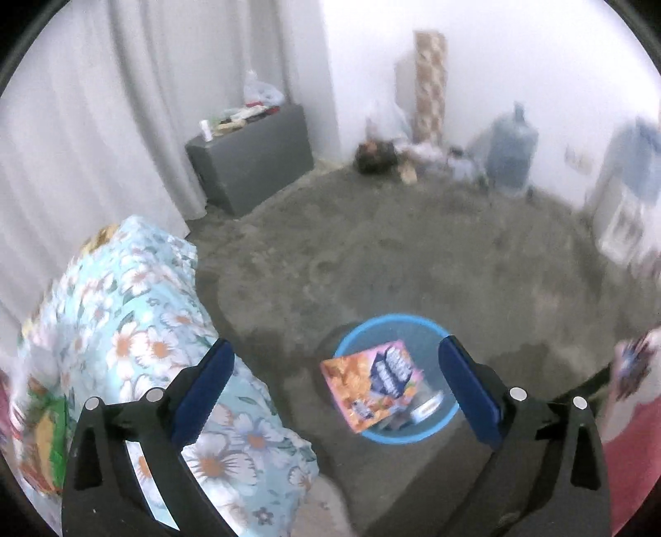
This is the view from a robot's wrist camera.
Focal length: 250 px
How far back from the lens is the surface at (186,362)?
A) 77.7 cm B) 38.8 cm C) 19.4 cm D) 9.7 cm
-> C) 19.4 cm
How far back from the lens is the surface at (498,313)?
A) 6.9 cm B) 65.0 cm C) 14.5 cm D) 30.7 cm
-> B) 65.0 cm
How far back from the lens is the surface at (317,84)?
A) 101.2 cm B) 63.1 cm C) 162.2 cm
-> A) 101.2 cm
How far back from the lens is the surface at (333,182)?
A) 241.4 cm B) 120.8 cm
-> B) 120.8 cm
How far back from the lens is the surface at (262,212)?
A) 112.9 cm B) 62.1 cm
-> A) 112.9 cm
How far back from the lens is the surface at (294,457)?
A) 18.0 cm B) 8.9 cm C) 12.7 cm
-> A) 18.0 cm
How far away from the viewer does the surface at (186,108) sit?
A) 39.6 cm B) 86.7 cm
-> B) 86.7 cm
